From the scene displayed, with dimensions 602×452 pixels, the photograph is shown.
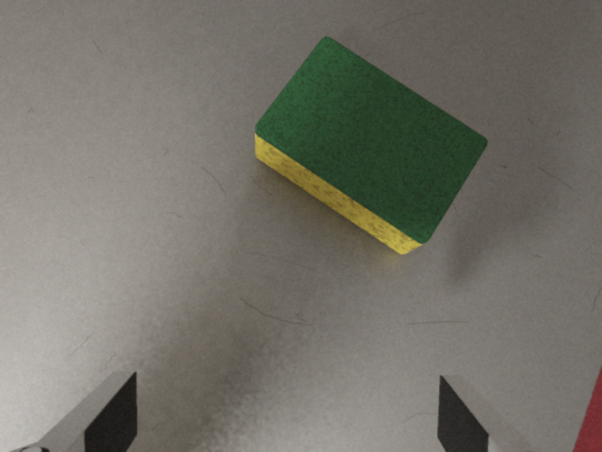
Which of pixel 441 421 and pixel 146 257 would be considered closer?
pixel 441 421

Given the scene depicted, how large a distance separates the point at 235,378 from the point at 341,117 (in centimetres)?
14.0

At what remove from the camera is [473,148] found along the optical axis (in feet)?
0.770

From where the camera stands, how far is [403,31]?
29.0cm

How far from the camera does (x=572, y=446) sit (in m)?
0.244

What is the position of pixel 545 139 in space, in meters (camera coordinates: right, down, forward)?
(0.145, -0.051, 0.281)

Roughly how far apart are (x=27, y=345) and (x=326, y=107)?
18.7 cm

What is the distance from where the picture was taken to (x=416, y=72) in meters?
0.284

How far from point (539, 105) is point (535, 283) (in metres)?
0.108

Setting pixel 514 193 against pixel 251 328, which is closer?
pixel 251 328

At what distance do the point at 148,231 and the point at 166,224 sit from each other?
0.010 meters

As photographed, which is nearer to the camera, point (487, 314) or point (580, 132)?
point (487, 314)

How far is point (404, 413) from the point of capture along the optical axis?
0.790 ft

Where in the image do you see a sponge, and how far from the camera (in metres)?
(368, 146), 0.230 metres

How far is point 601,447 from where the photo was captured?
102.9 cm

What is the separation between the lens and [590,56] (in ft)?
0.974

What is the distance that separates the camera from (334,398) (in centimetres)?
23.9

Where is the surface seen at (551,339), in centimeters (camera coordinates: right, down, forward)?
(13.5, 6.1, 25.5)
